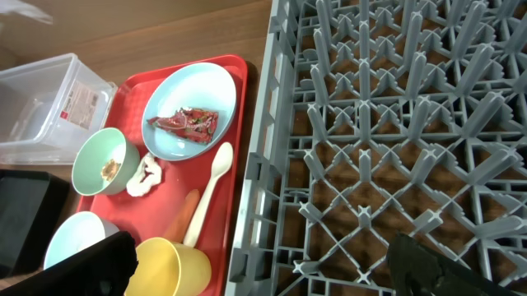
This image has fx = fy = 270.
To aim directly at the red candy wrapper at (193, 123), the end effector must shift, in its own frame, down.
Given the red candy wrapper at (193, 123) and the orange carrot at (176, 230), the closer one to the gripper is the orange carrot.
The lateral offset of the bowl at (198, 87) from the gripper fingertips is 0.11 meters to the left.
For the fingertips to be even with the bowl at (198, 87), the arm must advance 0.40 meters.
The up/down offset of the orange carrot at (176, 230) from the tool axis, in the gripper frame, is 0.18 meters down.
